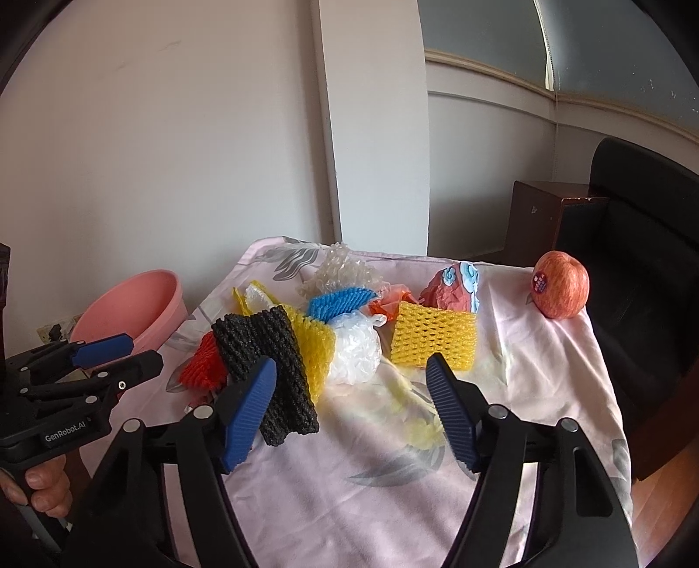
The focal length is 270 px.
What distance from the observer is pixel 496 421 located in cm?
6.7

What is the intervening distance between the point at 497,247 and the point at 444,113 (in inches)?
30.07

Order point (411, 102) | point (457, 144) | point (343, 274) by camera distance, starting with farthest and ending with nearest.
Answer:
point (457, 144)
point (411, 102)
point (343, 274)

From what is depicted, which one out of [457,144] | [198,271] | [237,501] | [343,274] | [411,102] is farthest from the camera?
[457,144]

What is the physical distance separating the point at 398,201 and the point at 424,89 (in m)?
0.34

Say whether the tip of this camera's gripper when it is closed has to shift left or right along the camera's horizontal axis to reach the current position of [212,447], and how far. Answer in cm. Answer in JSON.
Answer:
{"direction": "left", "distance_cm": 4.1}

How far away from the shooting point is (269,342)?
175 millimetres

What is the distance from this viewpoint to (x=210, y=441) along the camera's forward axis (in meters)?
0.06

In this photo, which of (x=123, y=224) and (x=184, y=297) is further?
(x=184, y=297)

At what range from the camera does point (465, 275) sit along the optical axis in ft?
0.90

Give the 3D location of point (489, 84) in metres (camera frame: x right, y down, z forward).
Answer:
(0.560, -0.825, 0.743)

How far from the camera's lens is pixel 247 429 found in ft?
0.25

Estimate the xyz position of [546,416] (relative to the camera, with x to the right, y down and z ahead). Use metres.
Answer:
(0.169, 0.111, 0.167)

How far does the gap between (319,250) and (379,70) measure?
502 millimetres

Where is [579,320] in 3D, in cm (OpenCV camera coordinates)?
(28.3, 3.9, 24.3)

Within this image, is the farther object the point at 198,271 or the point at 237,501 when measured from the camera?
the point at 198,271

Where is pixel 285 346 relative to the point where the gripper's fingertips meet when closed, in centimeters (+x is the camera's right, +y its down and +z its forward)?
(-4.5, 0.3, 4.8)

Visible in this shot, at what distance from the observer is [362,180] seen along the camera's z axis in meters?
0.65

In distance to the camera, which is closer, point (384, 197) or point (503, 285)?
point (503, 285)

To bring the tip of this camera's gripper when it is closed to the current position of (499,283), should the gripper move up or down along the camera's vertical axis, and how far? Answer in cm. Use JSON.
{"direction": "up", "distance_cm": 4.2}

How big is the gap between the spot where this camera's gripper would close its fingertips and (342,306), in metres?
0.09

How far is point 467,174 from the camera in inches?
39.06

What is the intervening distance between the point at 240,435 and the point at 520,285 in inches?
14.05

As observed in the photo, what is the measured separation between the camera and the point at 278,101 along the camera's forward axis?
56.7cm

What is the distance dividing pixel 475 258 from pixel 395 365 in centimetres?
116.5

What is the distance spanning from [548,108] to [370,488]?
1.60 meters

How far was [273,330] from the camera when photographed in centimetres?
17.7
